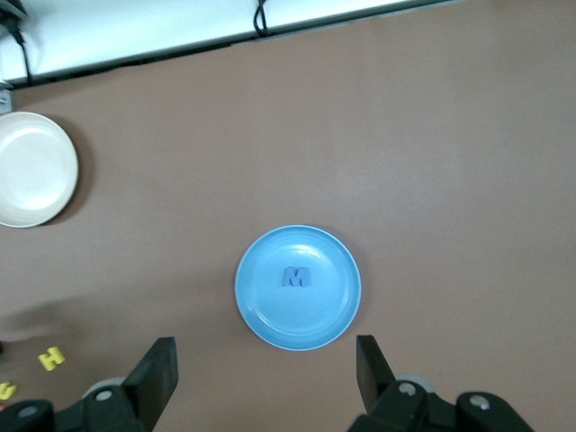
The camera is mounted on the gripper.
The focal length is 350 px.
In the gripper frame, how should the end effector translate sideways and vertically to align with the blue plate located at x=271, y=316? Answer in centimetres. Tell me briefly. It's 1.6 cm left and 14.6 cm down.
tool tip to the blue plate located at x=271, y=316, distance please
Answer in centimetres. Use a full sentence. From the fingertips, the distance to the blue plate located at x=271, y=316 comes to 41.3 cm.
